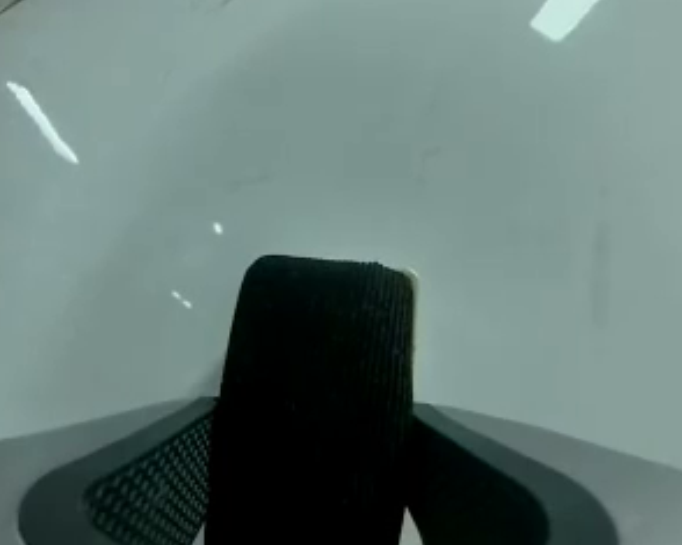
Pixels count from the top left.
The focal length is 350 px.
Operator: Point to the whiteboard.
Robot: (502, 193)
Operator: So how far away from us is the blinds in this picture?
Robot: no blinds visible
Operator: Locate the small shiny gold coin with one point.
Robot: no small shiny gold coin visible
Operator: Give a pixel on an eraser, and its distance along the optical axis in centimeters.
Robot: (309, 446), 8.5 cm
